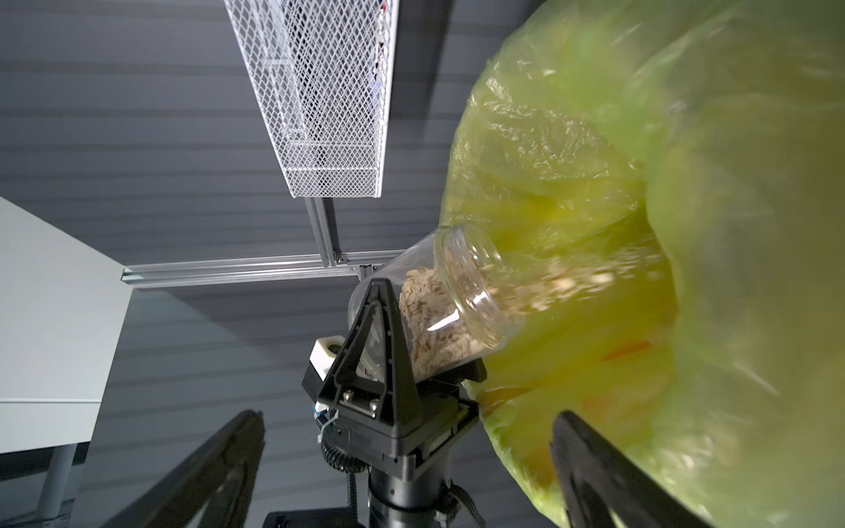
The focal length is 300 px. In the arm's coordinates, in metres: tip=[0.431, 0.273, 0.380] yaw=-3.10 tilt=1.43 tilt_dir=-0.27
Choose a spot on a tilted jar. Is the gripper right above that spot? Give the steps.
Tilted jar: at (458, 301)
Where the gripper would land: (631, 406)
Offset right in the picture ≈ -0.070 m
Offset up in the picture ≈ 0.018 m
Picture right, in the arm's axes = (cos(yaw), sin(yaw)) = (cos(-3.10), sin(-3.10)) = (-0.999, -0.042)
Picture up, in the arm's axes = (-sin(yaw), cos(yaw)) = (0.042, -0.999)
Move = offset right × picture right + offset up × picture up = -0.070 × (-0.999, -0.042) + 0.018 × (0.042, -0.999) = (0.071, -0.015) m
New position = tip + move = (0.431, 0.273) + (0.071, -0.015) = (0.502, 0.258) m
Distance to move = √(0.071² + (-0.015)²) = 0.073 m
Lined up (within 0.02 m)? 0.073 ≥ 0.02, so no
